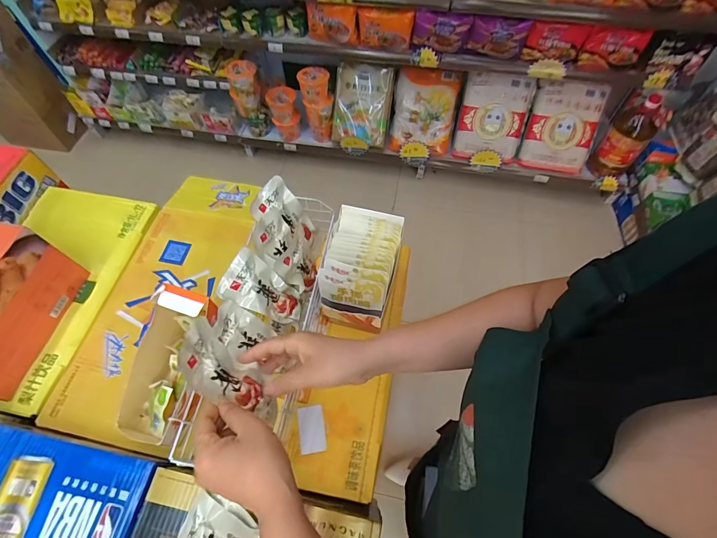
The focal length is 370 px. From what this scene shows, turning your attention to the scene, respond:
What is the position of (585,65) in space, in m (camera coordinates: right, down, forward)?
(0.909, -0.811, 1.478)

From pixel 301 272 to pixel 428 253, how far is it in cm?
171.9

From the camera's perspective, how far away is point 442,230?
206.8 cm

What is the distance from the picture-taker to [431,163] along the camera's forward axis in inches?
70.47

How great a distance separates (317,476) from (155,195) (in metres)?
2.201

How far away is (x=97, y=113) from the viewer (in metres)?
1.819

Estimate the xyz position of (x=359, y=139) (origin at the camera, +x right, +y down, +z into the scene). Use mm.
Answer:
(4, -590, 1687)

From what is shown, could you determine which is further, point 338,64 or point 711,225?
point 338,64

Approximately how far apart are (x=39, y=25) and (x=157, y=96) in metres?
0.496

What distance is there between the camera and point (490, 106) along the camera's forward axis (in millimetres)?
1689

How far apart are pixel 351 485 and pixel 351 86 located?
62.00 inches

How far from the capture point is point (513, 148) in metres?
1.718

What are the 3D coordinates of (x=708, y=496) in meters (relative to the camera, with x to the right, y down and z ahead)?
(0.148, 0.096, 0.156)

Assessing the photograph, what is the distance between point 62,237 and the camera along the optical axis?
66.6 centimetres

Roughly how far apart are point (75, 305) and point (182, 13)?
1382mm

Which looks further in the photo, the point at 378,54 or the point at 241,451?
the point at 378,54

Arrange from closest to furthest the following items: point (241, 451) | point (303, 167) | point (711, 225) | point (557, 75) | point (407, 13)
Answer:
point (711, 225) → point (241, 451) → point (407, 13) → point (557, 75) → point (303, 167)

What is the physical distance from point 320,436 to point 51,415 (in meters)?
0.396

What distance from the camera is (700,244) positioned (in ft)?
0.725

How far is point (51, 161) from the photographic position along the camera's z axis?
1970 mm

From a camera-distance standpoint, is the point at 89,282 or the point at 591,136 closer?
the point at 89,282

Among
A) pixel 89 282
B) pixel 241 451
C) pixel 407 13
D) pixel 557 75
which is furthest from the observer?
pixel 557 75

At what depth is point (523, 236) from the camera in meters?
2.027
